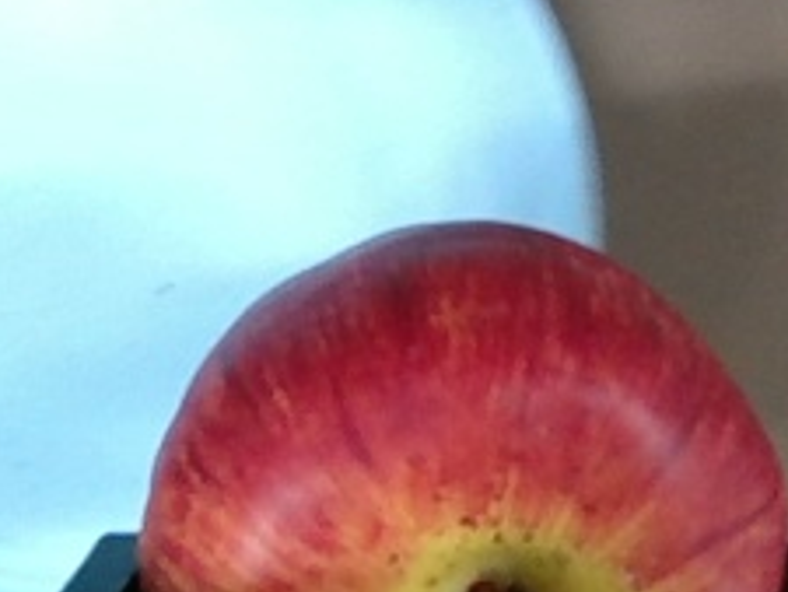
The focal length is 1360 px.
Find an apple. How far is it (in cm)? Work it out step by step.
Position in the image: (464, 555)
Edges: (141, 579), (779, 579)
Span in pixels = 779 - 141 = 638 px
True span: about 6.3 cm
Depth = focal length * true span / span in pixels = 1360 * 6.3 / 638 = 13.4 cm
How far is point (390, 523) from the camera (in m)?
0.125
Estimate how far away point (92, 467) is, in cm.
27.6
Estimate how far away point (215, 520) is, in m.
0.127
